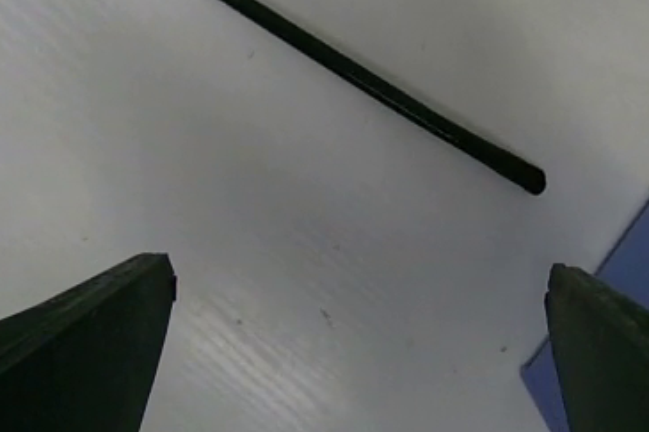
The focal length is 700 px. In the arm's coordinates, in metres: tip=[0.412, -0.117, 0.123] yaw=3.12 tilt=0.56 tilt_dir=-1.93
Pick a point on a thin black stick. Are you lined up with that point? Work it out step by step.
Thin black stick: at (491, 155)
Spot straight below the gripper: (302, 137)
Gap right in the picture ≈ 0.070 m
Gap up in the picture ≈ -0.009 m
Picture right, in the arm's axes = (cos(yaw), sin(yaw)) = (cos(3.12), sin(3.12)) = (-1.000, 0.022)
Picture up, in the arm's axes = (-sin(yaw), cos(yaw)) = (-0.022, -1.000)
Move = gap right · picture right + gap up · picture up = 0.070 · (-1.000, 0.022) + (-0.009) · (-0.022, -1.000) = (-0.070, 0.011) m
Goal = tip + move = (0.412, -0.117) + (-0.070, 0.011) = (0.342, -0.106) m
Distance to move = √((-0.070)² + 0.011²) = 0.071 m
Lined up (within 0.02 m)? 0.071 ≥ 0.02, so no
